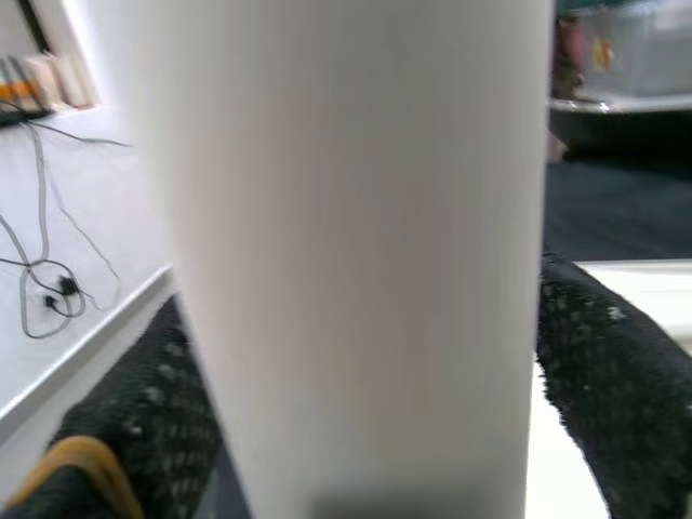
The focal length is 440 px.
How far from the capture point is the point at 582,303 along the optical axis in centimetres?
7.0

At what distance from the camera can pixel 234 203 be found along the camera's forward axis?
51mm

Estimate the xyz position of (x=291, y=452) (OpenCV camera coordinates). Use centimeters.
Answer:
(-0.8, 2.7, 6.1)

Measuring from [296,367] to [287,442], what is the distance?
0.043 ft

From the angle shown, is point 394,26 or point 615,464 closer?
point 394,26

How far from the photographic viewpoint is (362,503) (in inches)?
2.44

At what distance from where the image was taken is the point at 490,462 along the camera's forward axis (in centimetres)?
6.6

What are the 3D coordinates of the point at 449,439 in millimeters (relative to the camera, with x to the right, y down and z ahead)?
(14, 25, 60)

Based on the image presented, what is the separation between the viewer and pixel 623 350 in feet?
0.209

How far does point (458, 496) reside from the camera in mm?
64

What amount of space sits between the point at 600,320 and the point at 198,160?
0.063 metres

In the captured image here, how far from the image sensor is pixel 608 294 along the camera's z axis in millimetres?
71

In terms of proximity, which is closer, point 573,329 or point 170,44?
point 170,44

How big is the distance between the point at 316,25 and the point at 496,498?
7.2cm

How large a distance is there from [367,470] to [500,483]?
0.079 ft

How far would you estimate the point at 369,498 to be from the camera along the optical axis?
0.062 meters

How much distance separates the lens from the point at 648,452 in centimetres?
5.9

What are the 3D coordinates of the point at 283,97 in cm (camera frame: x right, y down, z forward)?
(-0.6, -1.7, 4.5)

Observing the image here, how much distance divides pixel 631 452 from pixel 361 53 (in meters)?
0.064
